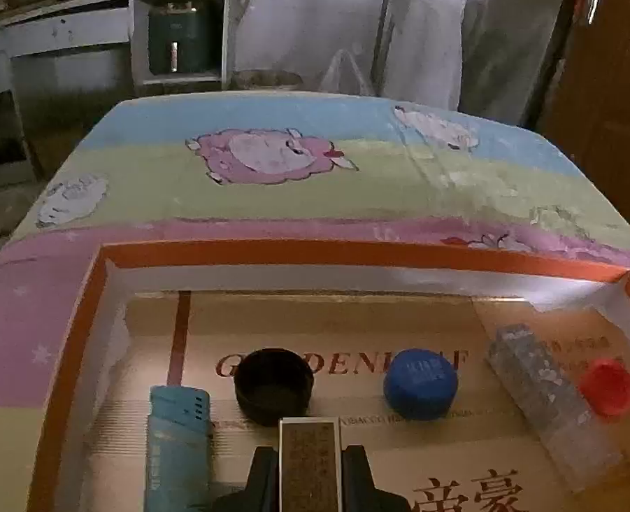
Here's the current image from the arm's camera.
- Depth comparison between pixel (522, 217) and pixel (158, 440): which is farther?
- pixel (522, 217)
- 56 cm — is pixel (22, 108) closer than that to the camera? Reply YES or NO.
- NO
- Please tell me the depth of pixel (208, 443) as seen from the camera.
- 13.2 cm
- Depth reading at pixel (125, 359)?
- 17.0 cm
